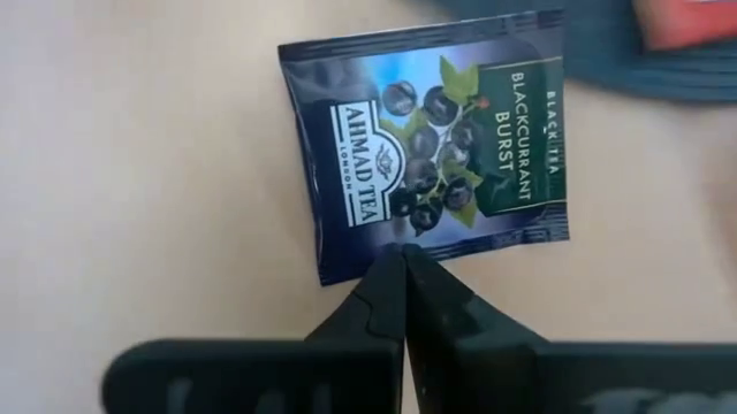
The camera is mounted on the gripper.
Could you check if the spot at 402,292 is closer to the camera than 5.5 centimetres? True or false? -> false
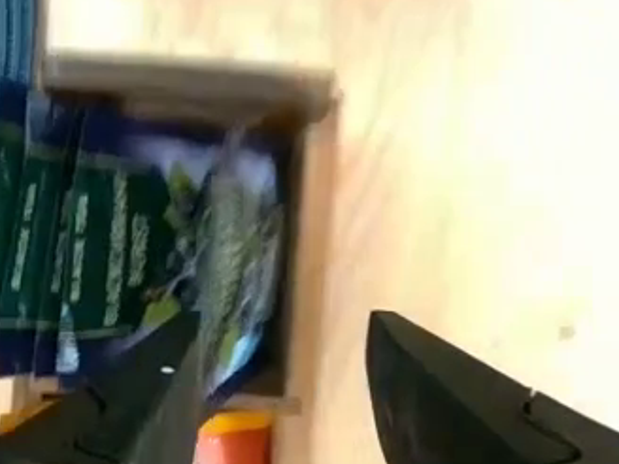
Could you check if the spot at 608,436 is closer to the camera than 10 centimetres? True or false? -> true
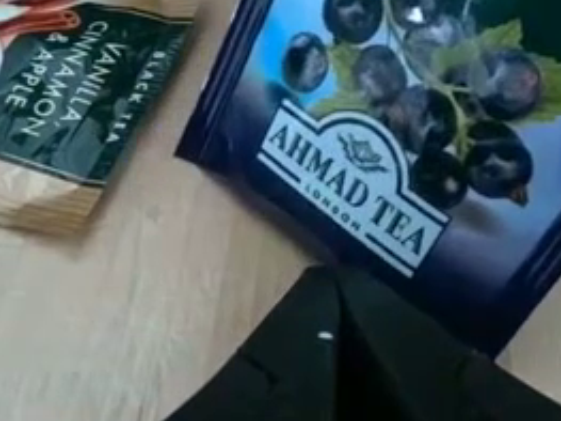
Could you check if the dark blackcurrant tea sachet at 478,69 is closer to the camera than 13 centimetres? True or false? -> true
